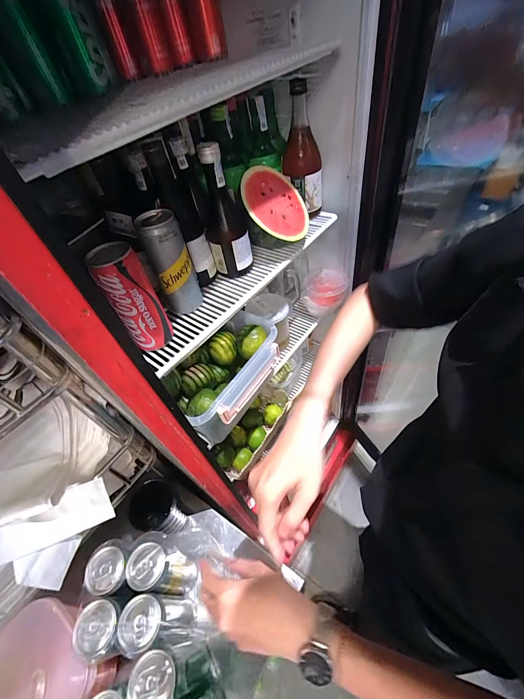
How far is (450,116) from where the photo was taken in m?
1.387

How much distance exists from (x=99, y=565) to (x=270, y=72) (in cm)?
67.3

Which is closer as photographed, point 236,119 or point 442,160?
point 236,119

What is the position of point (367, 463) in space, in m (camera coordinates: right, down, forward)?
(0.478, 0.517, 1.356)

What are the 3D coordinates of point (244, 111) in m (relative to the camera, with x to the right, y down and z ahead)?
(-0.029, -0.392, 0.493)

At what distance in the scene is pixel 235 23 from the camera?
0.457 m

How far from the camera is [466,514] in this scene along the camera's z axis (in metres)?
0.231

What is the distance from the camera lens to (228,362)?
0.621 meters

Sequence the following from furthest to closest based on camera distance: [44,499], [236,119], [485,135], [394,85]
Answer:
[485,135] > [236,119] > [394,85] > [44,499]

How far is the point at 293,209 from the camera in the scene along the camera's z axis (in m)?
0.538

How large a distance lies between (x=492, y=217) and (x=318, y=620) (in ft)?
5.786

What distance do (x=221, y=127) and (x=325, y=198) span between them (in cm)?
24.0

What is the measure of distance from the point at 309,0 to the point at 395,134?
8.73 inches

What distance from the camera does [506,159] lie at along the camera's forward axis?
1448mm

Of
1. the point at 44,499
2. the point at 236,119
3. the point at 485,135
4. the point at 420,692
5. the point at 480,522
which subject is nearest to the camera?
the point at 480,522

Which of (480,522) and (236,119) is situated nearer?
(480,522)

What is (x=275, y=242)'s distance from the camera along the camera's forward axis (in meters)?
0.514

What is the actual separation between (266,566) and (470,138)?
1940 millimetres

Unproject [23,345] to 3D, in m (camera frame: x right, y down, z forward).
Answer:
(-0.259, -0.004, 0.324)

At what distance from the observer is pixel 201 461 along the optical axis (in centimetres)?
45.4

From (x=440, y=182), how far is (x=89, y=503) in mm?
1831

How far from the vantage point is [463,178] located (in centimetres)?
142.0

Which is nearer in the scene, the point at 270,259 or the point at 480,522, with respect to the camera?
the point at 480,522
